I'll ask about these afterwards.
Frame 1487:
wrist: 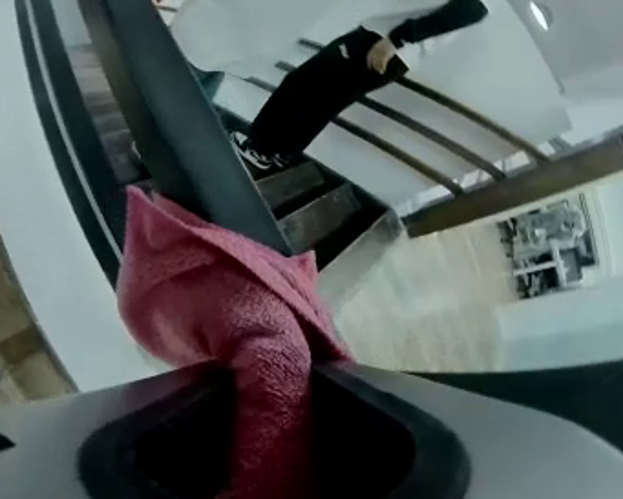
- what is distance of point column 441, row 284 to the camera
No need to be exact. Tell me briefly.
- Depth: 1.9 m.
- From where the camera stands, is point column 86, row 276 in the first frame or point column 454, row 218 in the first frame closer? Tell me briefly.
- Point column 86, row 276 in the first frame is nearer.
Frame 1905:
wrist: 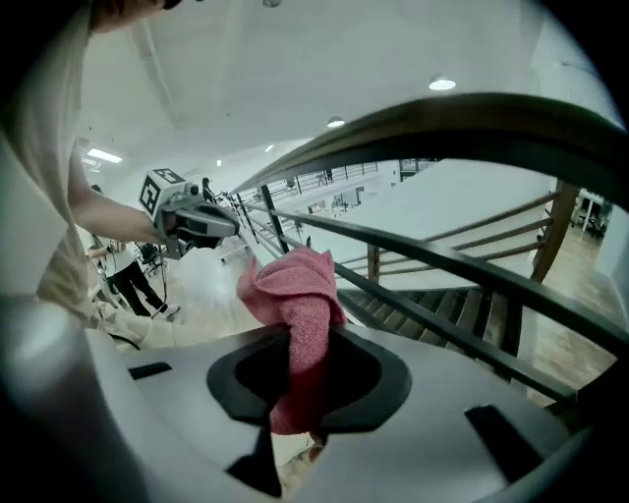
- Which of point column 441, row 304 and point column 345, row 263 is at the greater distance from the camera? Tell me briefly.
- The farther one is point column 345, row 263.
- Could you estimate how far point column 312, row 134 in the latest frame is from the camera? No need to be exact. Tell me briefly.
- About 4.9 m from the camera.
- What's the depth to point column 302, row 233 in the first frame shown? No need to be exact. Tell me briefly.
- Looks like 1.3 m.
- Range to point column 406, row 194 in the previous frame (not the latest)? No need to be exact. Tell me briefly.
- Approximately 1.5 m.
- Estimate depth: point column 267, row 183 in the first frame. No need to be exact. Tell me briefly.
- Point column 267, row 183 in the first frame sits about 1.4 m away.
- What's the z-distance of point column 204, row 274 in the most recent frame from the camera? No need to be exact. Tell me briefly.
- Point column 204, row 274 in the most recent frame sits about 2.2 m away.
